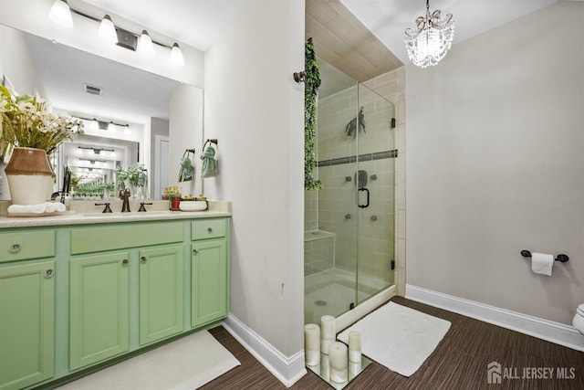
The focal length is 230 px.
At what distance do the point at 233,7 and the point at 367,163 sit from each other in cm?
182

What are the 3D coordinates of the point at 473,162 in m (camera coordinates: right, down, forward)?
(1.65, -0.30, 2.11)

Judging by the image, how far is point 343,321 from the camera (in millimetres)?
1924

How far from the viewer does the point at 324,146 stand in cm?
229

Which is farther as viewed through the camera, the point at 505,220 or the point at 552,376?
the point at 505,220

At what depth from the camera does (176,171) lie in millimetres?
2184

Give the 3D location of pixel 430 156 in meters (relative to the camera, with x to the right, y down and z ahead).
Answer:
(1.42, -0.39, 2.37)

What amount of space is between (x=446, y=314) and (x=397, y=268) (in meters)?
0.59

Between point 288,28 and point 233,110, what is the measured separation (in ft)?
2.43

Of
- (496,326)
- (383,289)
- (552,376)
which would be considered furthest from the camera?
(383,289)

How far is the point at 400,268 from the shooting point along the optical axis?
2572 mm

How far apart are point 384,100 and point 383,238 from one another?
1.56m

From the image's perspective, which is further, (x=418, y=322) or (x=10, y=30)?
(x=418, y=322)

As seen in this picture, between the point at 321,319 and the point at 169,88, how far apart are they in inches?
92.6

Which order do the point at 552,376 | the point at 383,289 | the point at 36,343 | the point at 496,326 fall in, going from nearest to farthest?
the point at 36,343
the point at 552,376
the point at 496,326
the point at 383,289

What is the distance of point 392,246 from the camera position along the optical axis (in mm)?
2637

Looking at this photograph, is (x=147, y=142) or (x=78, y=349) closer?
(x=78, y=349)

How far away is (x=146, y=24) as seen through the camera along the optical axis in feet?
6.45

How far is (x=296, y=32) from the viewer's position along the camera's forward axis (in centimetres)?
141

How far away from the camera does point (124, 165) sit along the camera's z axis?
6.39ft

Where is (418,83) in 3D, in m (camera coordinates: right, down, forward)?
(1.34, -1.18, 2.46)

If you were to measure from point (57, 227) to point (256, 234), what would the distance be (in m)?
1.06

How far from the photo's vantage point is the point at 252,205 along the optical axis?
166cm
